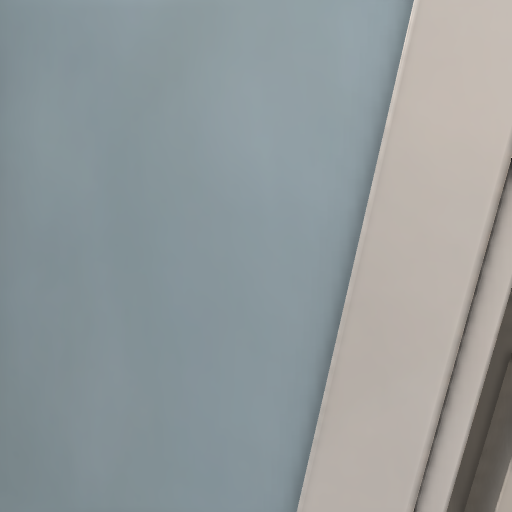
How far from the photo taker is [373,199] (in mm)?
249

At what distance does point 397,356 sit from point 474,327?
0.137ft

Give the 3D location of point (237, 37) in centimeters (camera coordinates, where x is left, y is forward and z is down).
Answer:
(1.2, 29.2, -13.8)

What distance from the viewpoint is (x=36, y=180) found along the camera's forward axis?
0.377 m

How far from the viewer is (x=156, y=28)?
31.7 cm

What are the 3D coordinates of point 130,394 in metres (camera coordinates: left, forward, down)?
(0.096, 0.352, 0.106)

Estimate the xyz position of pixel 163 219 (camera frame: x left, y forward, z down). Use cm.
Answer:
(6.6, 32.7, -2.6)

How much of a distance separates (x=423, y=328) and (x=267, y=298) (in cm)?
9.8

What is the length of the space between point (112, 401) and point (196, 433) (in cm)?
7.7

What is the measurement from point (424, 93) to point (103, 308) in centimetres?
26.8

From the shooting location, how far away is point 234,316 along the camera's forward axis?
309mm

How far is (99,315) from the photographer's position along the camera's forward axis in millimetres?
359

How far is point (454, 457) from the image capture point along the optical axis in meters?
0.248

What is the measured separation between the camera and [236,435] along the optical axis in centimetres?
31.5

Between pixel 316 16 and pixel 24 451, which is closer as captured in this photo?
pixel 316 16

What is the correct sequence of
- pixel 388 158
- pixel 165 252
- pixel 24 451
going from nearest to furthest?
pixel 388 158, pixel 165 252, pixel 24 451

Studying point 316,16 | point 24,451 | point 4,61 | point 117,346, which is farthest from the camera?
point 24,451

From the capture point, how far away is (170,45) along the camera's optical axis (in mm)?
314

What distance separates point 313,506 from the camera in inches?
10.91

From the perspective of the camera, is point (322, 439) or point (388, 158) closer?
point (388, 158)

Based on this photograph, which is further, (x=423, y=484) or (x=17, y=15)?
(x=17, y=15)

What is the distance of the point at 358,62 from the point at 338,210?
0.084 meters

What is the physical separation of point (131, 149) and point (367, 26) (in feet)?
0.584
